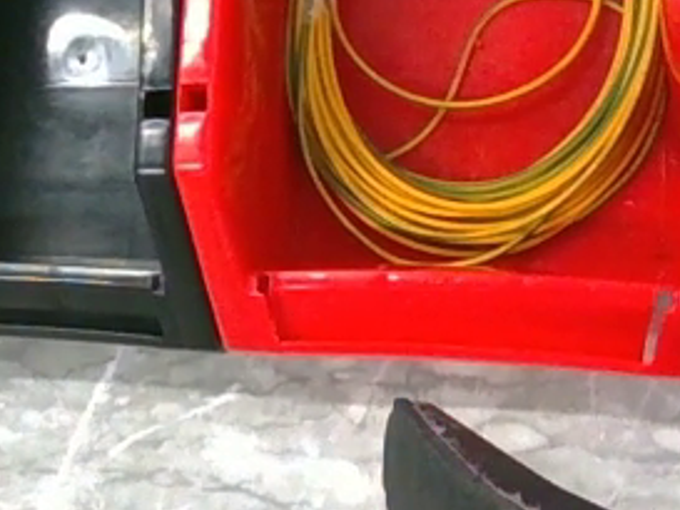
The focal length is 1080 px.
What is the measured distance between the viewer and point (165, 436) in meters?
0.320

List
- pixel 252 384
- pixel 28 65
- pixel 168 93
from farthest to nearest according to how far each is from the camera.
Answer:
pixel 28 65, pixel 252 384, pixel 168 93

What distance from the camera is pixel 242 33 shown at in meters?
0.257

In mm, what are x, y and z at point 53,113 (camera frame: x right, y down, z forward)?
(-92, -46, 338)

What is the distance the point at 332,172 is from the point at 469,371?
2.60 inches

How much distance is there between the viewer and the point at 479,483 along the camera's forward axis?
0.108 metres

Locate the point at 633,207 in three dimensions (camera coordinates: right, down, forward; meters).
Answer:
(0.075, -0.012, 0.298)

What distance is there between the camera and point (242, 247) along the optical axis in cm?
26.0

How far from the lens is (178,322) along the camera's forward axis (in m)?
0.282

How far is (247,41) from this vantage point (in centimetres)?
26.4

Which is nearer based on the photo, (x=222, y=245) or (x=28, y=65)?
(x=222, y=245)

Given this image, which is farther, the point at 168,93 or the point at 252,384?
the point at 252,384

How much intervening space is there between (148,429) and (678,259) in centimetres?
15.5

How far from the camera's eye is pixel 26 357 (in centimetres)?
33.3

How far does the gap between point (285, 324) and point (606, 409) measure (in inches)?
3.51

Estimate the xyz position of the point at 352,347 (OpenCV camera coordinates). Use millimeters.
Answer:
(2, 23, 274)

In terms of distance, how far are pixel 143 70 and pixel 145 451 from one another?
0.126 m

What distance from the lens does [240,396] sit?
12.45 inches

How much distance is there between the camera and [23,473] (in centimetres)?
32.8

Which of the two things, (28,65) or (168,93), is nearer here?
(168,93)

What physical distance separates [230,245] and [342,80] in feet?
0.268

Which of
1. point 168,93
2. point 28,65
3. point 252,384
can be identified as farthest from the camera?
point 28,65

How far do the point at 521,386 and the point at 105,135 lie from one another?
0.146 meters
